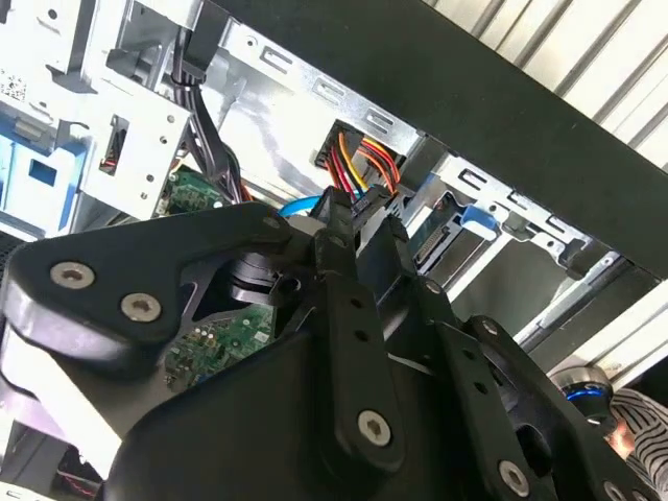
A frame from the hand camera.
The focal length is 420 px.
Question: How far off is the surface at (474, 329) from whoever took this picture (metres)? Return JSON.
Answer: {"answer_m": 0.113}

Question: What's the camera depth reading for the surface at (398, 90) (metres)? Return JSON.
Answer: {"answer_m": 0.150}

Question: The surface at (634, 315) and the surface at (395, 188): which is further from the camera? Return JSON.
Answer: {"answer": "surface at (634, 315)"}

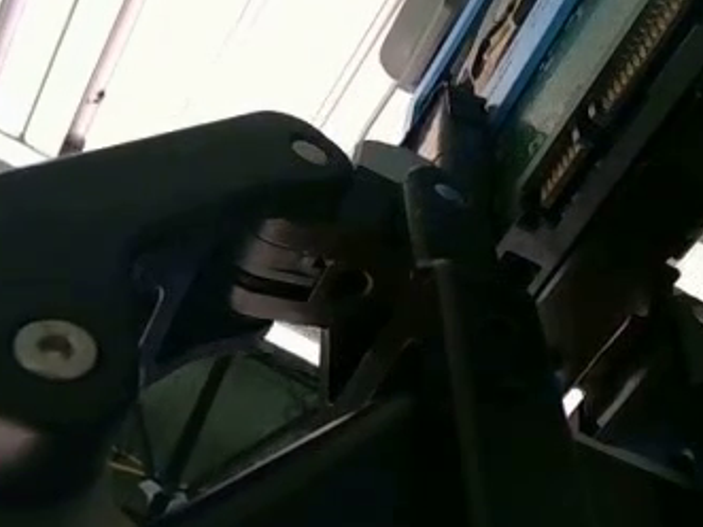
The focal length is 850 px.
Question: How far off is the surface at (238, 39) from whoever took this picture (metres)? Return JSON.
Answer: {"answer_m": 0.331}

Question: What's the camera depth reading for the surface at (527, 336) (metres)? Return JSON.
Answer: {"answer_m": 0.090}

Question: The surface at (470, 168) and the surface at (604, 179): which is further from the camera? Return JSON.
Answer: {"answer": "surface at (470, 168)"}

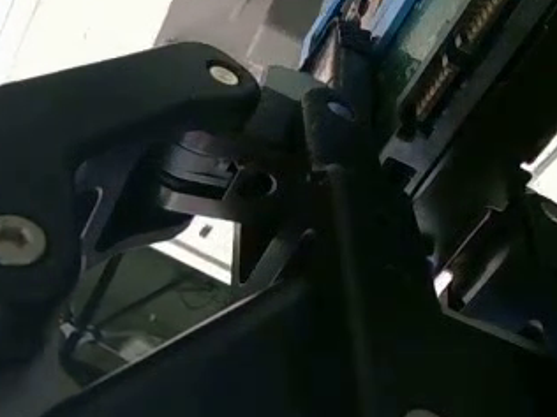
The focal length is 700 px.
Question: How far off is the surface at (201, 109) from whoever took this picture (metres)? Return JSON.
Answer: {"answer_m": 0.103}

Question: What's the camera depth reading for the surface at (18, 266) (metres)? Return JSON.
Answer: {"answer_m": 0.071}

Question: The surface at (2, 34) and the surface at (556, 236): which is further from the camera? Return JSON.
Answer: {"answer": "surface at (2, 34)"}

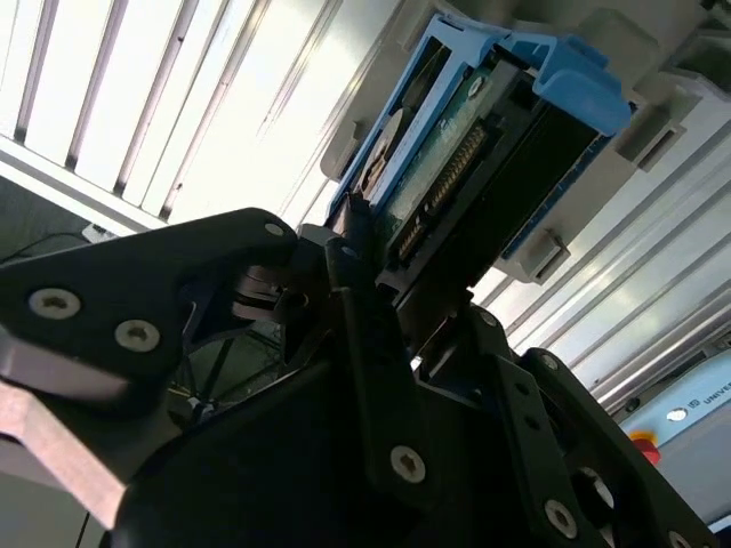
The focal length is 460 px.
Question: How far off is the surface at (432, 206) from whoever took this picture (metres)? Return JSON.
Answer: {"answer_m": 0.117}

Question: What's the camera depth reading for the surface at (679, 524) (metres)? Return JSON.
Answer: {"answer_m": 0.083}

Question: The surface at (475, 265) and the surface at (640, 53): which is further from the camera? Return JSON.
Answer: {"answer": "surface at (640, 53)"}

